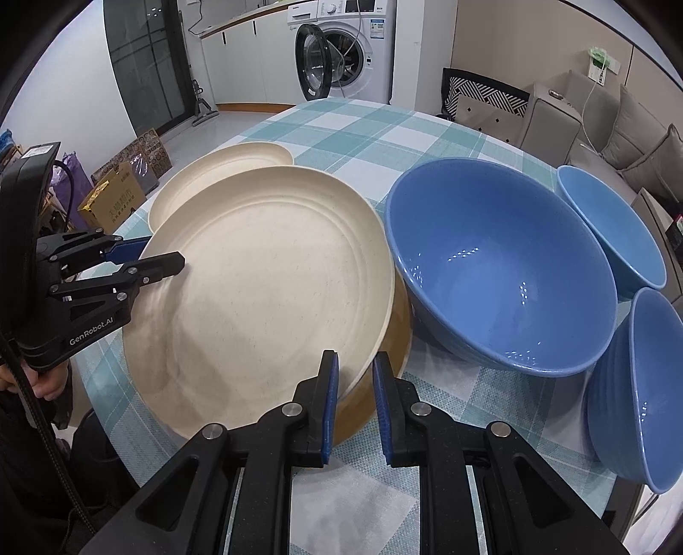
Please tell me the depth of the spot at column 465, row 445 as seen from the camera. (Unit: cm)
~6.4 centimetres
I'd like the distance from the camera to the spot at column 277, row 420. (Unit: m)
~0.070 metres
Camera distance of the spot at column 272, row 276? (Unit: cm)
~17.1 centimetres
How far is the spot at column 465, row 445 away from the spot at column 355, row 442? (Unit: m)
~0.105 metres
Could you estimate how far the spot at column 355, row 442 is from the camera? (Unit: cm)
~15.0 centimetres
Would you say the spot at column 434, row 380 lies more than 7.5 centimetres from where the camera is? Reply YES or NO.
YES
